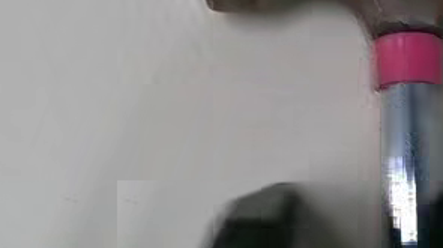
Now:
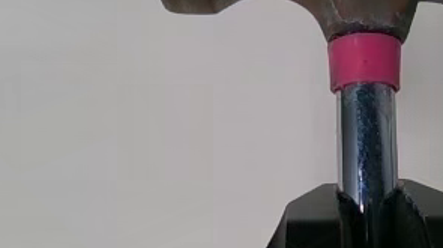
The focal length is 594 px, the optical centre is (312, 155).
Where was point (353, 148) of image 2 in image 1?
moved
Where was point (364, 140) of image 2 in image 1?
moved
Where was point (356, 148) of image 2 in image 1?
moved
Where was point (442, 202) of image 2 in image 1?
on the gripper
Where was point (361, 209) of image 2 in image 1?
on the gripper
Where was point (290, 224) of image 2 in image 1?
on the gripper
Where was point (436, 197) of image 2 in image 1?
on the gripper
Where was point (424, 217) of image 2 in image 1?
on the gripper
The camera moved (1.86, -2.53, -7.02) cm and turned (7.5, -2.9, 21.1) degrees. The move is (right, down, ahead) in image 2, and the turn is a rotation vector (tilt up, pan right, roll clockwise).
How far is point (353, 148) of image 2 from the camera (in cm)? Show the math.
In image 1: it moved, so can't triangulate
Depth ≈ 9.6 cm
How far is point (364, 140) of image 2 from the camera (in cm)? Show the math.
In image 1: it moved, so can't triangulate
Depth ≈ 9.5 cm
